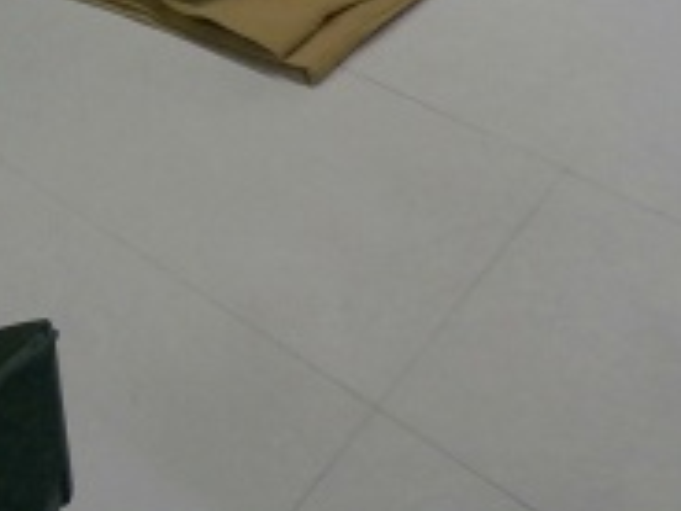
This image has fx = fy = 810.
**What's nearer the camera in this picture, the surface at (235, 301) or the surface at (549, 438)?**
surface at (549, 438)

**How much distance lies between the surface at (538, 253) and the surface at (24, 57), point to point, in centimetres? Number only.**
19.1

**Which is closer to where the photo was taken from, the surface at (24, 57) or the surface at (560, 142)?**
surface at (560, 142)

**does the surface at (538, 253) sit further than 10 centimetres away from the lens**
yes

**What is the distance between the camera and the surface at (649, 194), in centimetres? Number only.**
22.6

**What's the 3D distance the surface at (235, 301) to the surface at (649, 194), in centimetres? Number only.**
12.0

